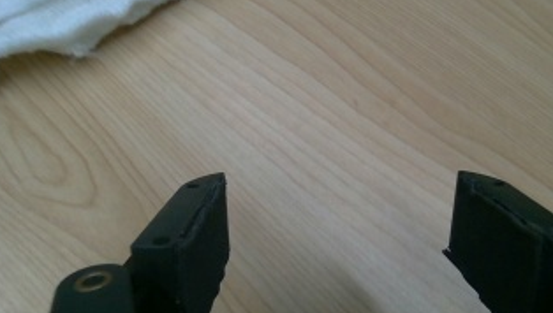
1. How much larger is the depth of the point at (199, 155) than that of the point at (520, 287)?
8.0 cm
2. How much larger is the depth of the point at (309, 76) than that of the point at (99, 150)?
2.7 cm
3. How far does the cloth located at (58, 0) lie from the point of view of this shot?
16.2 cm
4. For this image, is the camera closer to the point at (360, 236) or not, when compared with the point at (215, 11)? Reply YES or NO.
YES
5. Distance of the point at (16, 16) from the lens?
16.4 cm
